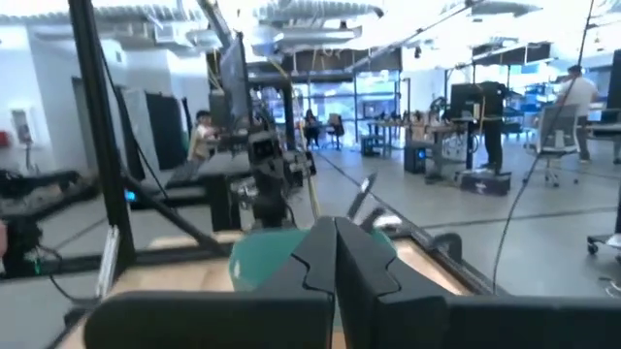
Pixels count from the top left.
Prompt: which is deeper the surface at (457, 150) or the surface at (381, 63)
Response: the surface at (381, 63)

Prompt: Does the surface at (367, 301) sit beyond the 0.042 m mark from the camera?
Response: yep

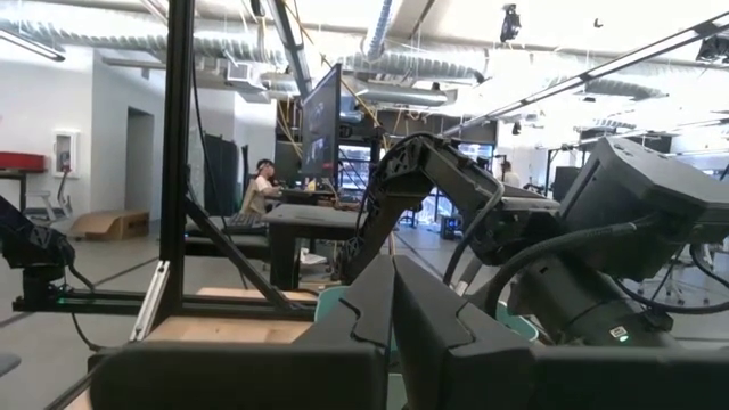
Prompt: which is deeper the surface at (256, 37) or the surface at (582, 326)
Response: the surface at (256, 37)

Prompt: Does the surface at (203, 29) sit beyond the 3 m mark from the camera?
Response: yep

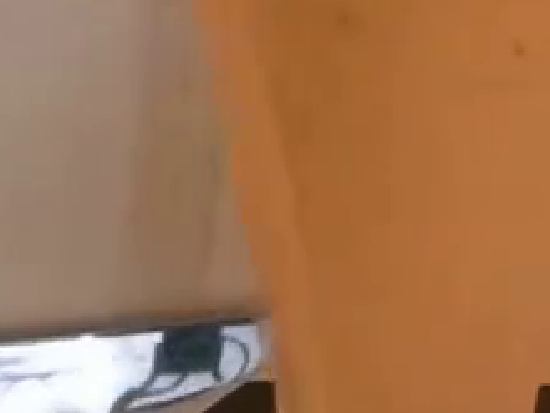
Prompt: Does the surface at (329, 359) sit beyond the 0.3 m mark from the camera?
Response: nope

